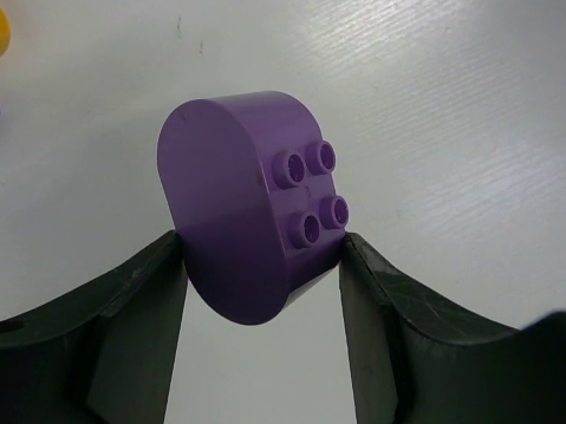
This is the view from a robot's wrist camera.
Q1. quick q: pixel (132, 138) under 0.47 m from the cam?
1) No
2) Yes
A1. 2)

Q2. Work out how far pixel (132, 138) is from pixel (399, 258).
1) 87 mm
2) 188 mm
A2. 2)

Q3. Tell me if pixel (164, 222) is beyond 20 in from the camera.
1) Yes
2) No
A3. 2)

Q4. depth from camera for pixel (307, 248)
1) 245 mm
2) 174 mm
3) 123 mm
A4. 3)

